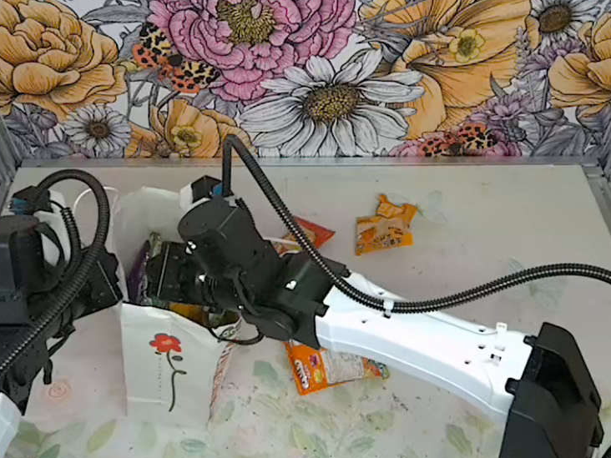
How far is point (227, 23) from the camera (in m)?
1.04
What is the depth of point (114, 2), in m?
1.01
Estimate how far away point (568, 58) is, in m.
1.10
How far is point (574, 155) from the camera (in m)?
1.29
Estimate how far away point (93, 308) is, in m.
0.67
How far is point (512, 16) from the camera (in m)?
1.03
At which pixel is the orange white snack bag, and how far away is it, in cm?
(312, 367), 91.7 cm
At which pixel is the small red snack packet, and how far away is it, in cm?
(315, 236), 108.2 cm
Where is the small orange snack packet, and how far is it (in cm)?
(391, 229), 109.4 cm
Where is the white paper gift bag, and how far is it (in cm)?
(166, 365), 78.9 cm
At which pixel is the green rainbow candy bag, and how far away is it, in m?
(171, 284), 0.695 m
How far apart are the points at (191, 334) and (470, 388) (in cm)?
32.7
